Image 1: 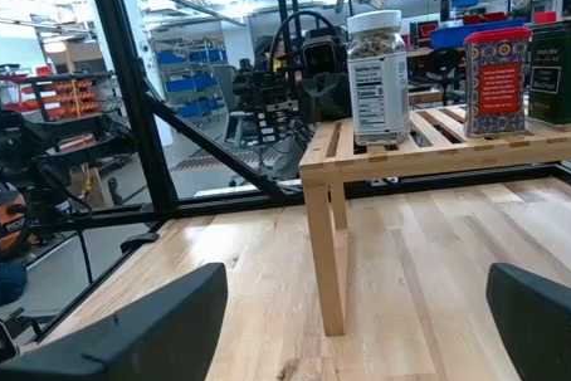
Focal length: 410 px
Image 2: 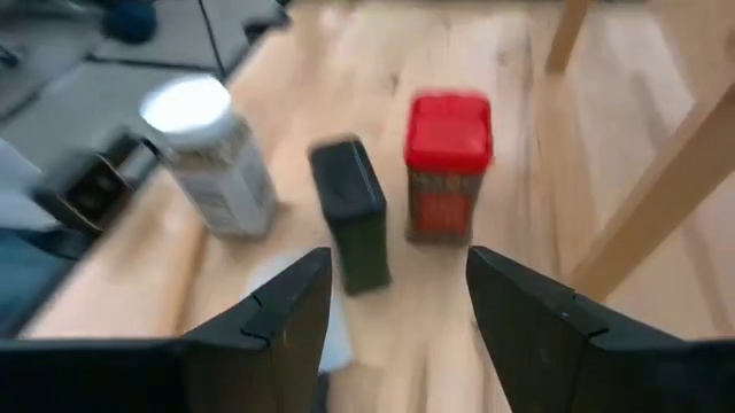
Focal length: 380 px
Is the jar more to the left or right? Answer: Left
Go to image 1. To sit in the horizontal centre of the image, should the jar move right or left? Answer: Left
